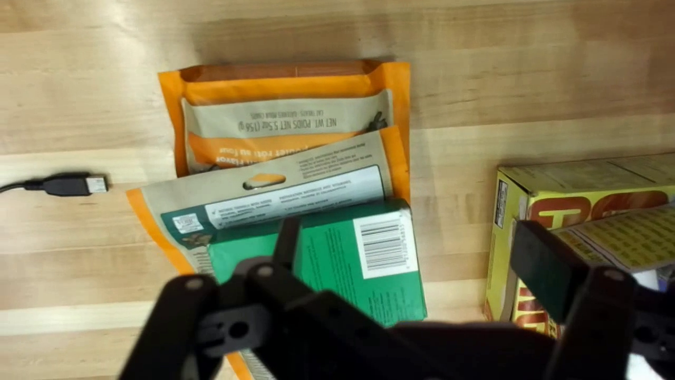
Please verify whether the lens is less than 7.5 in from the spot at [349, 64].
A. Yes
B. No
B
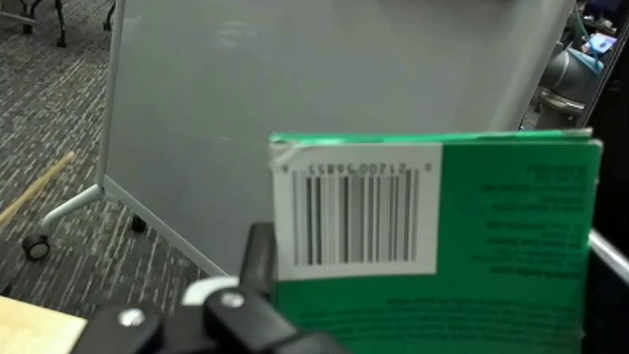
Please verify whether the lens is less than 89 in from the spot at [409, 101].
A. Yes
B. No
A
